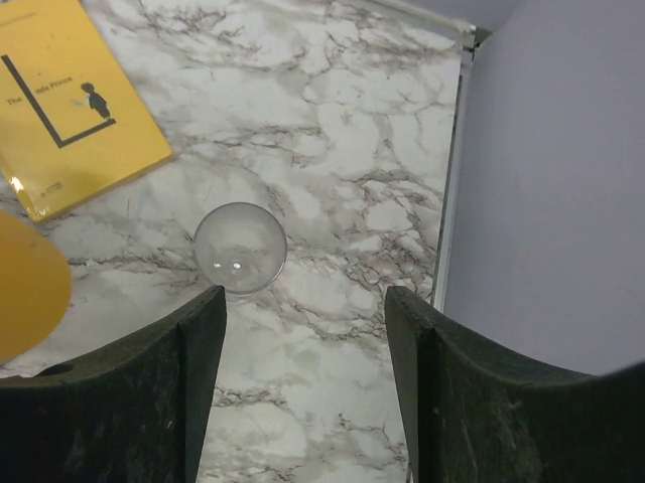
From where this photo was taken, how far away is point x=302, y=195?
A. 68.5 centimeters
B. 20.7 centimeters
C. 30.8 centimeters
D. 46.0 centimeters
D
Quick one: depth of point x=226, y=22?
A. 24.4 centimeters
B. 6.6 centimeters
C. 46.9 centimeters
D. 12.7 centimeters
C
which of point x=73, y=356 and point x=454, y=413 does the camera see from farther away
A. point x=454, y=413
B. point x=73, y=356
B
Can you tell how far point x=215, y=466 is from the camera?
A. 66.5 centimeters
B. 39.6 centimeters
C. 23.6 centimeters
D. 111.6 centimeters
B
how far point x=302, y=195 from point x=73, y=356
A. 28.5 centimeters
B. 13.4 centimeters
A
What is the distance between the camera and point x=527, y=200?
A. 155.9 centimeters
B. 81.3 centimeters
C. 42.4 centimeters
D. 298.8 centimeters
C
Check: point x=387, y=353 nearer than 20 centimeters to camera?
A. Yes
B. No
B
